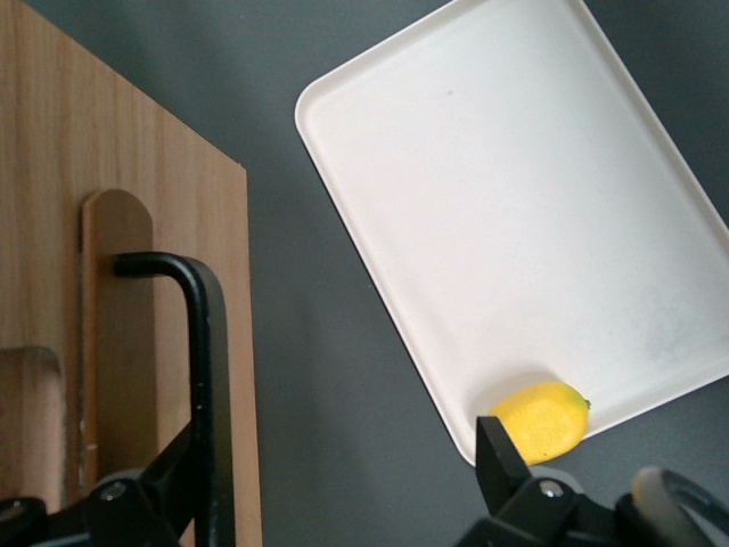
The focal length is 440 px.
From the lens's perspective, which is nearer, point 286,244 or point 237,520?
point 237,520

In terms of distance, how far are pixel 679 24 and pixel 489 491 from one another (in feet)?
1.40

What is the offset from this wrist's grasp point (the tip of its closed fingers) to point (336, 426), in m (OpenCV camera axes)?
(-0.020, 0.084, 0.240)

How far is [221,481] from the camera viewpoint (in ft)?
0.40

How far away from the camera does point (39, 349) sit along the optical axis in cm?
12.5

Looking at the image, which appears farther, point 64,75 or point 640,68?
point 640,68

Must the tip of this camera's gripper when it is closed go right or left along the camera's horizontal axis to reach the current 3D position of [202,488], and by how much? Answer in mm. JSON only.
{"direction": "left", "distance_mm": 37}

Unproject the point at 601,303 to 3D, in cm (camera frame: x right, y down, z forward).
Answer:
(19.3, 2.5, 36.2)

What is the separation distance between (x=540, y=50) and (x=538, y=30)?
1.9 centimetres

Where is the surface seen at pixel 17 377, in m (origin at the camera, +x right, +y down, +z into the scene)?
(-0.099, 0.029, 0.123)

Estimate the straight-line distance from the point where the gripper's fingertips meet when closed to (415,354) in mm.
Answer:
233

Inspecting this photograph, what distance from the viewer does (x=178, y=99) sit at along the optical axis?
1.446ft

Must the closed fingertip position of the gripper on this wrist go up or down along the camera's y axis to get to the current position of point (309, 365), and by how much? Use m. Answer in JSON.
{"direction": "down", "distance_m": 0.030}

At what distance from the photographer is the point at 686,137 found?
35.9 cm

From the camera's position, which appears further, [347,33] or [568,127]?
[347,33]

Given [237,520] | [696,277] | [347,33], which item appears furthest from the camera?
[347,33]

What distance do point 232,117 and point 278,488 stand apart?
1.165ft

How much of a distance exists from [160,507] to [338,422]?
30.2 cm

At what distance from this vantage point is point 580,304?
14.37 inches

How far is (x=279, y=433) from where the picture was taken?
40.4 cm

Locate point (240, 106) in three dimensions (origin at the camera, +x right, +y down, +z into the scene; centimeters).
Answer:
(-12.7, -16.4, 42.8)

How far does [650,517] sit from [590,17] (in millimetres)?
412

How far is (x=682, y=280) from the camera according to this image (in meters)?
0.35

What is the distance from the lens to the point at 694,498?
0.322 ft

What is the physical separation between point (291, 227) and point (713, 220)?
0.35 meters

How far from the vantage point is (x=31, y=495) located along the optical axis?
0.12 metres

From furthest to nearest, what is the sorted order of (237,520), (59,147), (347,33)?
(347,33) → (237,520) → (59,147)
